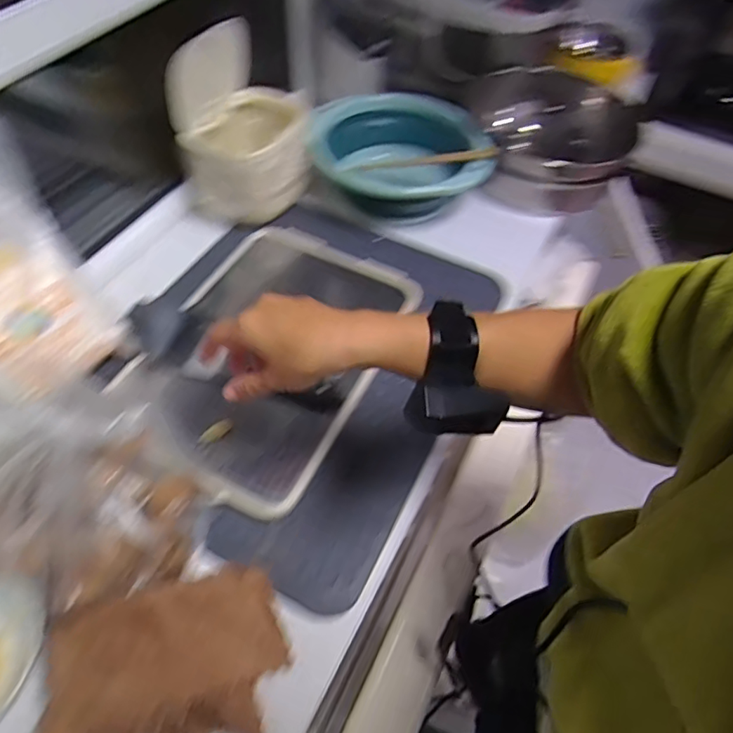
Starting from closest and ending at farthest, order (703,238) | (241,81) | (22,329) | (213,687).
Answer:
(213,687)
(22,329)
(241,81)
(703,238)

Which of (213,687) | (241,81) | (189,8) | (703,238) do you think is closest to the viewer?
(213,687)

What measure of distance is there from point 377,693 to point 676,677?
0.372 meters

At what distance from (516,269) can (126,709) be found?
2.475 ft

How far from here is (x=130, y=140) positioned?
80.1cm

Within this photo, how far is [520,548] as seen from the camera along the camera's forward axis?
51.69 inches

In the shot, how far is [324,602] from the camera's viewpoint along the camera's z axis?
0.484 meters

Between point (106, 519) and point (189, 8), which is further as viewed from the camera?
point (189, 8)

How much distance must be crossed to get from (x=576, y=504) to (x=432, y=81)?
3.172 feet

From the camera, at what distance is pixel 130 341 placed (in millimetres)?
621

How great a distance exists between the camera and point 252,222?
2.443 feet

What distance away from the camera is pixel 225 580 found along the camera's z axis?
45.5 centimetres

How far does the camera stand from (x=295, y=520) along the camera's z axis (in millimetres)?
521

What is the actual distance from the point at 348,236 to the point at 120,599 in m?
0.519

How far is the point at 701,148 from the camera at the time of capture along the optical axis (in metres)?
1.010

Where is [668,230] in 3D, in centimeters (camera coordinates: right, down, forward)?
(70.4, -31.6, 125.3)

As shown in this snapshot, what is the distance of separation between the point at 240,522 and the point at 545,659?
29.0cm

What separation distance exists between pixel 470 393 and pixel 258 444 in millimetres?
257

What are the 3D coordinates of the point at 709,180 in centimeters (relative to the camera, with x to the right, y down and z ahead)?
(65.9, -35.8, 103.5)

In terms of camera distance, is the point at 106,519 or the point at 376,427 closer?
the point at 106,519

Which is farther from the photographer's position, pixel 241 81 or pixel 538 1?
pixel 538 1

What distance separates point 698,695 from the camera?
0.797 ft

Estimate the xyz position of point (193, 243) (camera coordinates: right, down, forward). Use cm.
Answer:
(-24.0, -17.1, 74.5)
